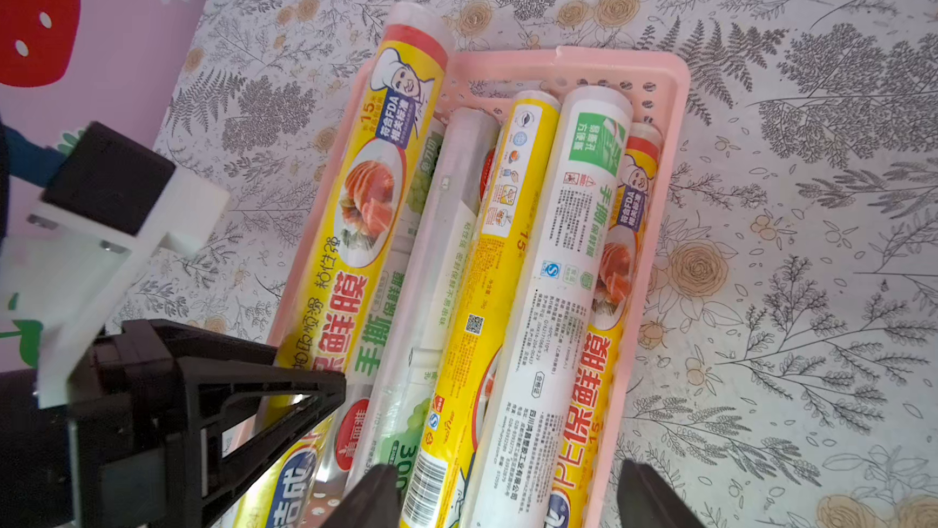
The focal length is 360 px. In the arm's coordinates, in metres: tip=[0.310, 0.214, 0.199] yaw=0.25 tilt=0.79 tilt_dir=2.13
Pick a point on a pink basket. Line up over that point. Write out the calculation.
Pink basket: at (647, 75)
Where the gripper would land: (578, 435)
Offset right in the picture ≈ 0.059 m
Offset up in the picture ≈ 0.204 m
Picture right, in the arm's axes = (cos(yaw), sin(yaw)) = (cos(0.25), sin(0.25)) = (0.969, 0.247)
Picture up, in the arm's axes = (-sin(yaw), cos(yaw)) = (-0.247, 0.969)
Move = offset right × picture right + offset up × picture up = 0.059 × (0.969, 0.247) + 0.204 × (-0.247, 0.969) = (0.007, 0.212) m
Goal = tip + move = (0.310, 0.214) + (0.007, 0.212) = (0.317, 0.426) m
Length of the move = √(0.007² + 0.212²) = 0.212 m
Lined up to begin with (within 0.02 m)? 0.212 ≥ 0.02, so no
